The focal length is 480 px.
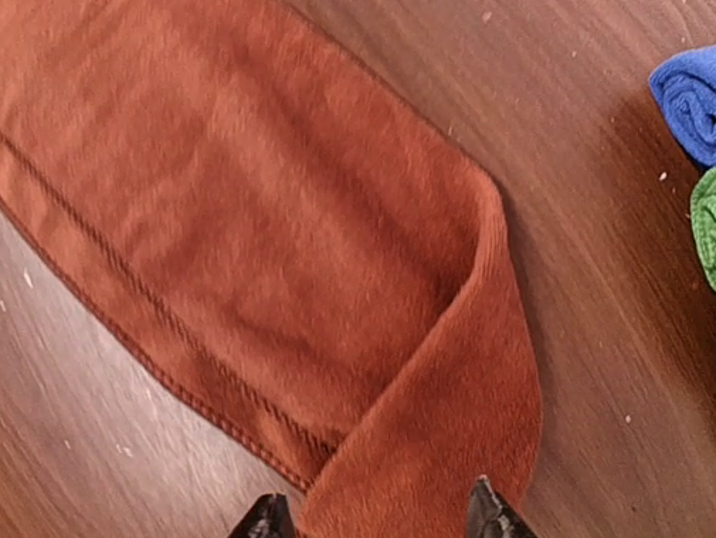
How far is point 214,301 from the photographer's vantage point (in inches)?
7.14

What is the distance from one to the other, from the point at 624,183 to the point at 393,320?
121 millimetres

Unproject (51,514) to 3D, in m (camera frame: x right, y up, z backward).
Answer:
(-0.143, -0.115, -0.173)

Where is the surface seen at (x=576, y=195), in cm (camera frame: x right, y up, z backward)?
(9.3, 3.1, -19.0)

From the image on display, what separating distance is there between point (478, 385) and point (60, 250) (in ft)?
0.591

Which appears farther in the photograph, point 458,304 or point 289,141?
point 289,141

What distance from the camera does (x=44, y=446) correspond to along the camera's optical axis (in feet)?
0.578

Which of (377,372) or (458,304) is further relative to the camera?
(377,372)

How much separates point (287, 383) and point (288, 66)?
0.130 meters

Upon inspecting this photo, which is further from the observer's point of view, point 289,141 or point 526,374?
point 289,141

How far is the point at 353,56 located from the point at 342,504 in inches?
6.96

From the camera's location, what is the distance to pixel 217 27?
193 mm

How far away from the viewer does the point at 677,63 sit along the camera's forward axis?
0.159m

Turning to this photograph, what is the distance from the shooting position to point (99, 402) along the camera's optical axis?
7.03 inches

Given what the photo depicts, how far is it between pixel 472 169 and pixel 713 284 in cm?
12.0

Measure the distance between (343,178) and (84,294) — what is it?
0.120 m

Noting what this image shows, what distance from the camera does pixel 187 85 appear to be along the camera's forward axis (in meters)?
0.191

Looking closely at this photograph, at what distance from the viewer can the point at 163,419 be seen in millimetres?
179

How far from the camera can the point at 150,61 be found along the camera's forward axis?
191 mm

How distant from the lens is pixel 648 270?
0.187 meters

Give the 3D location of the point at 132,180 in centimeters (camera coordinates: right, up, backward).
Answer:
(-9.6, 3.7, -18.7)
